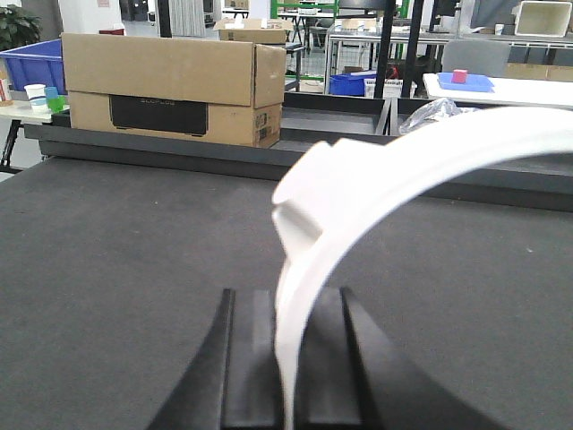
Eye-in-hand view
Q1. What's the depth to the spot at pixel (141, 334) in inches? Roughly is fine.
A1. 23 in.

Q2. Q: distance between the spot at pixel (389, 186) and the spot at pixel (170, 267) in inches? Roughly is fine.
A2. 26 in.

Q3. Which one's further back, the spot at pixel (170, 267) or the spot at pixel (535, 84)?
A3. The spot at pixel (535, 84).

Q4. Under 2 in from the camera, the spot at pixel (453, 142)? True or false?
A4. False.

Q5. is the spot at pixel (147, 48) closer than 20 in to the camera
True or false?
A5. False.

